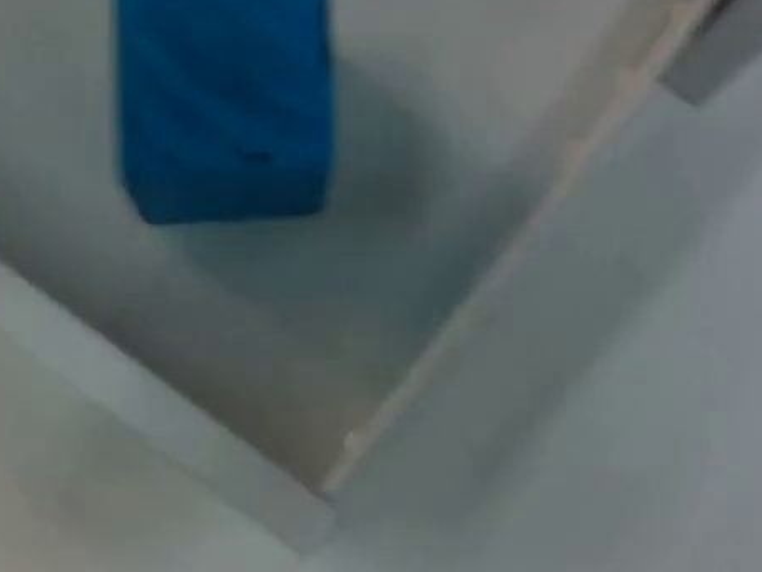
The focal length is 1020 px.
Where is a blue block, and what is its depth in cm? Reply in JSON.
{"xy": [224, 62], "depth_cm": 23.6}
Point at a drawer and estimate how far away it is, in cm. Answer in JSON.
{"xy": [263, 350], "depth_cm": 28.5}
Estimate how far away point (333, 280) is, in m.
0.289
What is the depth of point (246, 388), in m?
0.283
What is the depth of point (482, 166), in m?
0.298
